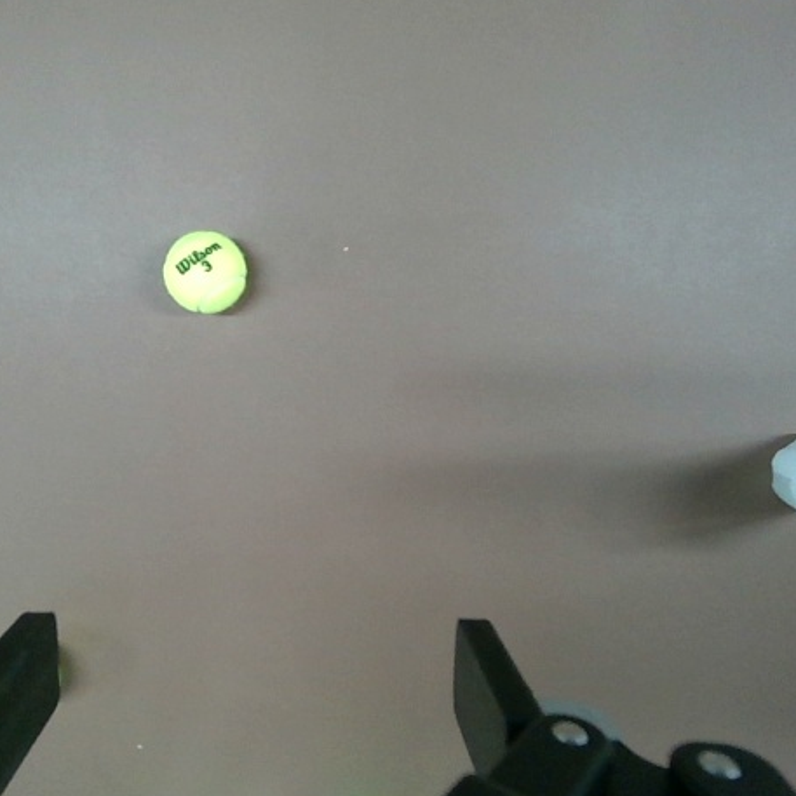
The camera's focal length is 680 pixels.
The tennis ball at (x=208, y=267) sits 41.7 cm from the gripper's fingertips.
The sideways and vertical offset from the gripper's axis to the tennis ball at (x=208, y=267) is 6.4 cm left and 13.6 cm up.
